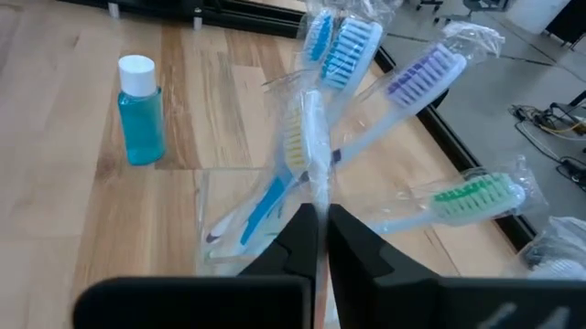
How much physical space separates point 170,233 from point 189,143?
0.096m

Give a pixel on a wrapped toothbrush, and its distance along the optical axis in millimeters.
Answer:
[305,150], 115 millimeters

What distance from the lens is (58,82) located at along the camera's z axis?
0.291m

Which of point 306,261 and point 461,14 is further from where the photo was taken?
point 461,14

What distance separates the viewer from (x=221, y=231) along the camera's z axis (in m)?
0.230

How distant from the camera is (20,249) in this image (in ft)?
0.623

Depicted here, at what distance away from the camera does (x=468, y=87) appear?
3001 mm

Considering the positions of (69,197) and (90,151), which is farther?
(90,151)

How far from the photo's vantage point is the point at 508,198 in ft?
0.340

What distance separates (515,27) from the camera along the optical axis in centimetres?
503.3

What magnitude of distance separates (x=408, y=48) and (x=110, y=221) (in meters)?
3.455

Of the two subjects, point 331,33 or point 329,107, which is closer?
point 329,107

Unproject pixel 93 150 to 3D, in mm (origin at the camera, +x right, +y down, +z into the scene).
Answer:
(-171, -13, 253)

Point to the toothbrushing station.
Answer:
[240,215]

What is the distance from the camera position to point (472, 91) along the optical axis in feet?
9.689

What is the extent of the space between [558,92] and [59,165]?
4.949 metres

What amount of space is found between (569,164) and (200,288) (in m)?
3.464

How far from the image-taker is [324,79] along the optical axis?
0.397ft

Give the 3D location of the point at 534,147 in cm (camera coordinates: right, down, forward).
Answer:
(211.2, -15.8, 255.5)
